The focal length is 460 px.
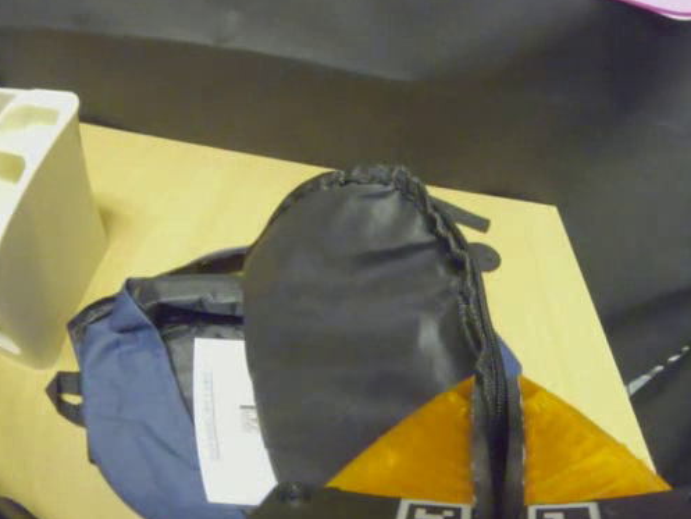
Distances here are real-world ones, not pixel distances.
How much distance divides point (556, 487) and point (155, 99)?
2.492ft

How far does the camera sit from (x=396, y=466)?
0.097 m

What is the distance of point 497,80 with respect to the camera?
20.09 inches

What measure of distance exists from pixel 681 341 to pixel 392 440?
0.909 meters

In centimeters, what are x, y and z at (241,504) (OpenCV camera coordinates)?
(-10.2, 21.8, 31.2)

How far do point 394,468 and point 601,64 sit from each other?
0.567 metres

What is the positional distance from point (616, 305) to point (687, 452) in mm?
436

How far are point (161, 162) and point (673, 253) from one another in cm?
85.5

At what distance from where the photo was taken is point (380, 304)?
170mm

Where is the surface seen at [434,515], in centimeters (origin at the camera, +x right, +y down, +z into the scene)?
(1.2, 5.4, 7.2)

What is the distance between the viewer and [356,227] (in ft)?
0.604

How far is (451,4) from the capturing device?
0.452m

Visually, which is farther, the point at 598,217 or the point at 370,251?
the point at 598,217

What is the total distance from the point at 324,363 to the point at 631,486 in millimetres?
118

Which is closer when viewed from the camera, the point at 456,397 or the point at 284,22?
the point at 456,397

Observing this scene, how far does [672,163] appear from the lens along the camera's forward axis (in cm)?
51.5

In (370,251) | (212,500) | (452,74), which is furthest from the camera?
(452,74)

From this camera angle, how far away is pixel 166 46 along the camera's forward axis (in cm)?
57.7

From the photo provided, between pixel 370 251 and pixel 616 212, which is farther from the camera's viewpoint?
pixel 616 212

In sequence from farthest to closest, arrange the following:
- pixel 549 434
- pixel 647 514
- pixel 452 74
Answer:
pixel 452 74 > pixel 549 434 > pixel 647 514

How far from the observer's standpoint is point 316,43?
530 millimetres

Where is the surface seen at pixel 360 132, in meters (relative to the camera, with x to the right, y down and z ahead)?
(0.016, -0.200, 0.624)

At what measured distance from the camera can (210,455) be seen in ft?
1.120
